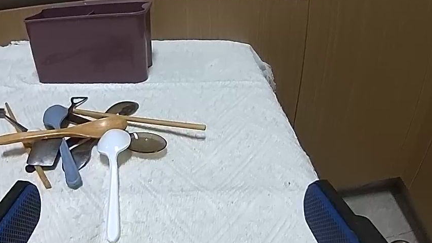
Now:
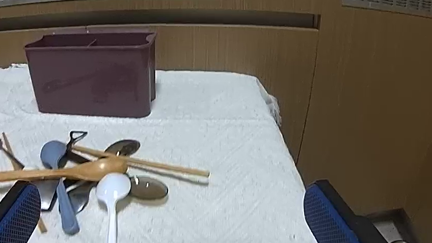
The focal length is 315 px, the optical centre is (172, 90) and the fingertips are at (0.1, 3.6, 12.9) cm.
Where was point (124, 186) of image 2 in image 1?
[124, 141]
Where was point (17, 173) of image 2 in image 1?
[20, 135]
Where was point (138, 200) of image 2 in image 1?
[138, 154]
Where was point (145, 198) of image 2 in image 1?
[145, 152]
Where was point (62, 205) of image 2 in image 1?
[66, 162]
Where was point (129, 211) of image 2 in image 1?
[130, 164]
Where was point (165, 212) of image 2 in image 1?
[164, 164]
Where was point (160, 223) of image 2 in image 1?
[159, 174]
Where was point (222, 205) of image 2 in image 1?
[219, 156]
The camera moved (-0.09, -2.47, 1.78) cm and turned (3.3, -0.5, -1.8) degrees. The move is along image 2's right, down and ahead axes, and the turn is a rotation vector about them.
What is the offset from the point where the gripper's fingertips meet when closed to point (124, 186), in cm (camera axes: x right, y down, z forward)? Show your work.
Match in image 1: (124, 141)
Lens distortion: too large to triangulate
Estimated depth ≈ 28.1 cm
Right of the camera ≈ -4.5 cm
Down from the camera ≈ 9.0 cm
Offset = (right, down, depth) − fingertips = (-4.5, 9.0, 28.1) − (0.1, 3.6, 12.9) = (-4.6, 5.4, 15.2) cm
Between the fingers? no
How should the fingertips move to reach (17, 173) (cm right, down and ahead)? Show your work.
Match in image 1: (20, 135)
Lens distortion: too large to triangulate
Estimated depth ≈ 28.7 cm
Right of the camera ≈ -16.0 cm
Down from the camera ≈ 8.5 cm
Offset = (right, down, depth) − fingertips = (-16.0, 8.5, 28.7) − (0.1, 3.6, 12.9) = (-16.1, 4.9, 15.8) cm
Between the fingers? no
